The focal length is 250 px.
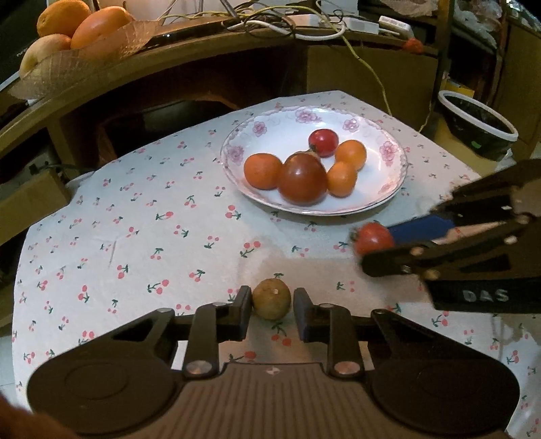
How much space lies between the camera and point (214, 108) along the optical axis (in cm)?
36.5

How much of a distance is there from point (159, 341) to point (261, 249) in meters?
0.132

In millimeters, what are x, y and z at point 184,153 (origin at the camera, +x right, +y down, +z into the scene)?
(-109, -100, 290)

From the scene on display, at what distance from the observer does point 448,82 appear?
71.7cm

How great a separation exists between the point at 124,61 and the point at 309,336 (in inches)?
13.01

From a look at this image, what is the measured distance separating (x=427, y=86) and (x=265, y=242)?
645 millimetres

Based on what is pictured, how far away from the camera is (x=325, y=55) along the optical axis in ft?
1.140

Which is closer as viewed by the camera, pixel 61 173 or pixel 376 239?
pixel 376 239

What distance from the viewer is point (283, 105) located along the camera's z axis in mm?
349

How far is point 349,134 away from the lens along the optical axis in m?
0.272

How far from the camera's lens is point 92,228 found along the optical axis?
21.8 cm

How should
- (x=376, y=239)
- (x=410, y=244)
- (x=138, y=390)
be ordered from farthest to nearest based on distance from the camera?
1. (x=376, y=239)
2. (x=410, y=244)
3. (x=138, y=390)

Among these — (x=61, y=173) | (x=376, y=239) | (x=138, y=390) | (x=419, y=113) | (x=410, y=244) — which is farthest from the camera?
(x=419, y=113)

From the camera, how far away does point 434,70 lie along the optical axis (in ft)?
1.509

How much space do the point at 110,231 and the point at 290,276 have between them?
0.589 ft

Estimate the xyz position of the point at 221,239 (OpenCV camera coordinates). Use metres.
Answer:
(-0.041, 0.005, 0.204)

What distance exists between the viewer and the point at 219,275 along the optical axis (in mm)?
183

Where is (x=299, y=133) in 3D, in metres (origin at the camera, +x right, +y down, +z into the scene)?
(0.032, -0.119, 0.282)

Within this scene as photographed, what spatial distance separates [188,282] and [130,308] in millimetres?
52

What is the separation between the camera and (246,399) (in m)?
0.047

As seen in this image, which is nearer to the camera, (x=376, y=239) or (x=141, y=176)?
(x=376, y=239)

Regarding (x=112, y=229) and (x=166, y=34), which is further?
(x=166, y=34)

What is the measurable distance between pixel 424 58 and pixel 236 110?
0.498 m
